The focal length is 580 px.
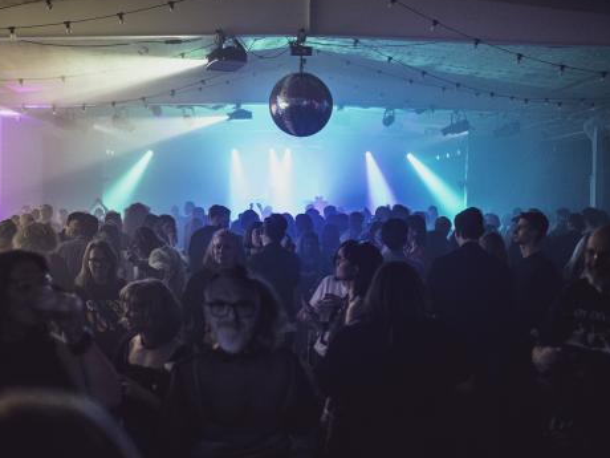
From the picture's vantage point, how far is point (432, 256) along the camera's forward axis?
22.6 feet

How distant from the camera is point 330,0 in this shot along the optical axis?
7.05 m

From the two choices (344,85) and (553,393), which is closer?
(553,393)

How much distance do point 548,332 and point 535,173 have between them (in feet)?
52.8

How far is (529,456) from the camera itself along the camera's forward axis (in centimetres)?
444

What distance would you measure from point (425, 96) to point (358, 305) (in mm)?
9686

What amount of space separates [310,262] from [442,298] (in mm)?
2434

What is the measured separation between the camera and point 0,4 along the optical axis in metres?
6.38

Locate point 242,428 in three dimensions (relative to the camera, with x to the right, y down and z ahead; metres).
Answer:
(-0.23, 0.72, 2.10)

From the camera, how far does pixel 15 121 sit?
1645 cm

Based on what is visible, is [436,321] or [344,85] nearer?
[436,321]

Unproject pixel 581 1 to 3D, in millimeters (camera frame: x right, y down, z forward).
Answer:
(3221, -2650, 6983)

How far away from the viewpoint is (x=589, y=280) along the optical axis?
2909mm

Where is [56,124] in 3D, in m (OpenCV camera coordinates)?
(-7.07, -2.98, 16.12)

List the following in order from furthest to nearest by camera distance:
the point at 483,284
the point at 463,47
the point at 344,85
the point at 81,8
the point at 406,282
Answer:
the point at 344,85 > the point at 463,47 > the point at 81,8 > the point at 483,284 > the point at 406,282

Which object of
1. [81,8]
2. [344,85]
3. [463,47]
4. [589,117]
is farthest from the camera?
[589,117]

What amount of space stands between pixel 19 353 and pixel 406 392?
155 centimetres

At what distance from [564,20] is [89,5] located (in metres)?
5.71

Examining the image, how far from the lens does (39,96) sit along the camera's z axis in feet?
38.9

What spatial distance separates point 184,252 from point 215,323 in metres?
5.99

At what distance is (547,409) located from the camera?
2995 mm

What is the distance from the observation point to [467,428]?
4.60 m

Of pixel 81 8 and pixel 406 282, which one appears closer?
pixel 406 282
